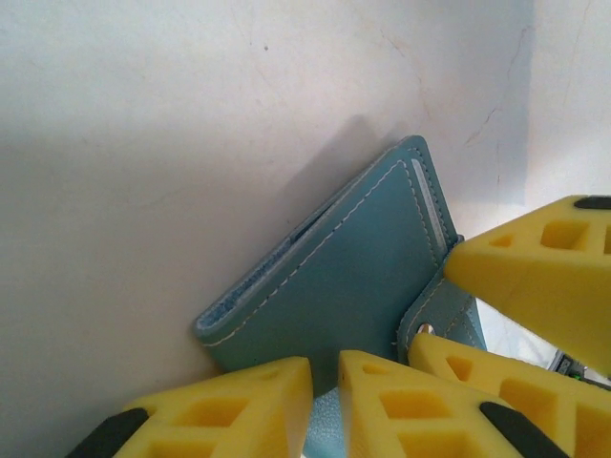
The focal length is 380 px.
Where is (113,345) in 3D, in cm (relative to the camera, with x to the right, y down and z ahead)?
(-3.5, 2.1, 6.7)

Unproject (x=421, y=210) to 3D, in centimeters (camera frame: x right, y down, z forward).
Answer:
(3.4, -0.5, 11.2)

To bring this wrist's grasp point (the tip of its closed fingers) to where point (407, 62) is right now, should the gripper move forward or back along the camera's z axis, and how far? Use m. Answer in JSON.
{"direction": "forward", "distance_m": 0.028}

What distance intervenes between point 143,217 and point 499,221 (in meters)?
0.19

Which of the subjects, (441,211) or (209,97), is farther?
(441,211)

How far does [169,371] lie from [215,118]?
0.05 meters

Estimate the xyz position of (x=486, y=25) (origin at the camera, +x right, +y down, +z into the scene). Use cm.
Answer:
(7.8, -8.7, 16.0)

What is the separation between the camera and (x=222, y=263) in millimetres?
81

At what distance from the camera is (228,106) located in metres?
0.08

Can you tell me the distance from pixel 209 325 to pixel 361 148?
0.07 meters

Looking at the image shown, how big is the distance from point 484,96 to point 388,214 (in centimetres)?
10.3

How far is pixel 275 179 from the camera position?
8.9cm

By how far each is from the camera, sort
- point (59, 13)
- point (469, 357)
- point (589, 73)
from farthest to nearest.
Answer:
point (589, 73) → point (469, 357) → point (59, 13)

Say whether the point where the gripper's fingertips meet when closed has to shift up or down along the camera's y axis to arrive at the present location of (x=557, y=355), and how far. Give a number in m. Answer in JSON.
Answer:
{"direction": "down", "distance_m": 0.092}

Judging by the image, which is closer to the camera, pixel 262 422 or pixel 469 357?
pixel 262 422

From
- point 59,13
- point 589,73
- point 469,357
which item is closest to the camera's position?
point 59,13

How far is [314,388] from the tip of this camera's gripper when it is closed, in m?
0.005

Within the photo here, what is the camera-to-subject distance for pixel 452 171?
6.05 inches

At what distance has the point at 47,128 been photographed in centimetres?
5.6

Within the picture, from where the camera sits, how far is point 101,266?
64mm

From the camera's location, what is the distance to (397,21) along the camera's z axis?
115 millimetres

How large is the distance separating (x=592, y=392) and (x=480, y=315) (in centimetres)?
13.1

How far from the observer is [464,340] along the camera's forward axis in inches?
5.23

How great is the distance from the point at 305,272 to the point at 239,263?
15 mm

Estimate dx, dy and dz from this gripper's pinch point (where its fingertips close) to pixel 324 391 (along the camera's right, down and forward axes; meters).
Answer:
(0.003, 0.007, 0.002)

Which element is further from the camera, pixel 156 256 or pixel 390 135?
pixel 390 135

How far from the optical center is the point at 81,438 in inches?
2.56
